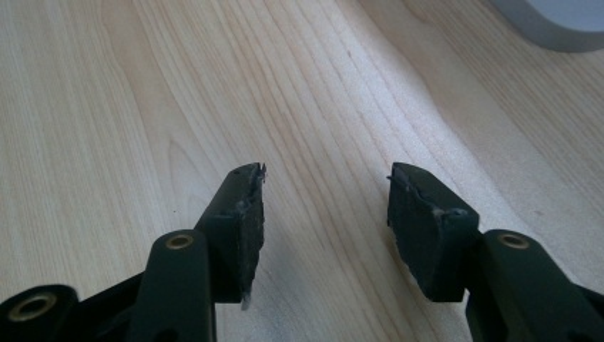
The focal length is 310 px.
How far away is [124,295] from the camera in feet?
0.212

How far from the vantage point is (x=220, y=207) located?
0.242 ft

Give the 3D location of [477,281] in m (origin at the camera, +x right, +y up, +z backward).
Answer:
(0.038, -0.024, -0.067)

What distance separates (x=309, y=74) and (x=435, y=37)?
5.5 cm

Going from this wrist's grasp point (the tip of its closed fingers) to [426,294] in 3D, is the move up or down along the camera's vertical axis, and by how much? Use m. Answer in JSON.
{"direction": "down", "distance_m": 0.024}

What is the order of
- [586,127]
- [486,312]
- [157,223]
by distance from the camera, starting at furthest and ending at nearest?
[157,223]
[586,127]
[486,312]

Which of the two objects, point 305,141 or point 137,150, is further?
point 137,150

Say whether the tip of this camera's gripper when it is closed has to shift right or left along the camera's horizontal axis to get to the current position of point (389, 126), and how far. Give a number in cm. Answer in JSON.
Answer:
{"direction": "right", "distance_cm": 2.7}

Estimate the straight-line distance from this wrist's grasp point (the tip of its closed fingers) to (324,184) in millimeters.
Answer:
16

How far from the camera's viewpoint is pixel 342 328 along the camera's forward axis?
0.115 meters

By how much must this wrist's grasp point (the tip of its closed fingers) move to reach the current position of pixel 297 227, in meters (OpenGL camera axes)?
(-0.011, -0.017, -0.015)

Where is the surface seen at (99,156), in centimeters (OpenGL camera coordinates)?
(-10.7, 0.8, -16.3)

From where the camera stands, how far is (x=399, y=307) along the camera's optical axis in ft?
0.367

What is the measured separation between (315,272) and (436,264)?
60 millimetres

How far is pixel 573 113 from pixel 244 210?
122 mm

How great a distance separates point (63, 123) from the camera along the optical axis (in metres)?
0.176

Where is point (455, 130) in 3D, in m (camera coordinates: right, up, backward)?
(0.060, 0.016, -0.120)

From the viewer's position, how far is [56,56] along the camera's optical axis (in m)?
0.189

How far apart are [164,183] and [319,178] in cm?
7.6

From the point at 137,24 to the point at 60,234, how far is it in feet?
0.401

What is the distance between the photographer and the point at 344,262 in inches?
4.72

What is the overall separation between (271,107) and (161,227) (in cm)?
7.6

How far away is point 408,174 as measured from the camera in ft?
0.286

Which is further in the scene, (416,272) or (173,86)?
(173,86)

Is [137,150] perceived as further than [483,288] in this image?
Yes

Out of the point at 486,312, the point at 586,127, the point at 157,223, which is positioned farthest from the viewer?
the point at 157,223

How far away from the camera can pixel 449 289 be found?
0.073m
